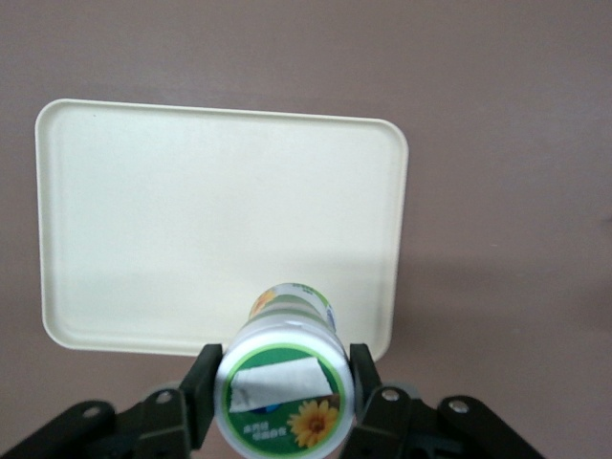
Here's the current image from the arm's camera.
Between the small white-lidded green-and-yellow gum bottle at [285, 380] and pixel [409, 317], the one more in the foreground is the small white-lidded green-and-yellow gum bottle at [285, 380].
The direct distance between pixel [175, 98] and the small white-lidded green-and-yellow gum bottle at [285, 380] works out to 0.34m.
The range from the camera to pixel [12, 191] is 0.39m.
Checking pixel [175, 98] against pixel [358, 355], the farther from the camera turns out to be pixel [175, 98].
The range from the camera to pixel [489, 430] is 0.09m.
Pixel [36, 261] sits 0.40m from the camera.
From the lens, pixel [29, 368] is about 0.42m away.
